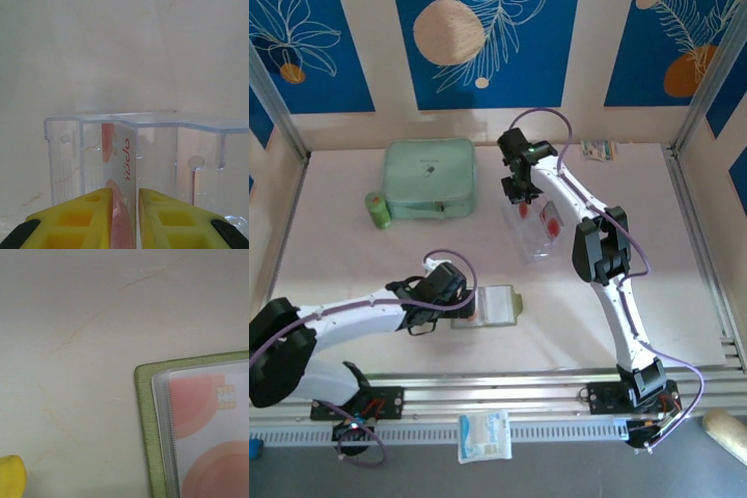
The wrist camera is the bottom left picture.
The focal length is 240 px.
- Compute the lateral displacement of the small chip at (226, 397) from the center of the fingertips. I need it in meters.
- right: 0.040 meters
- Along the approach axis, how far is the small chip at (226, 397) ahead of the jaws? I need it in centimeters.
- 2.8 centimeters
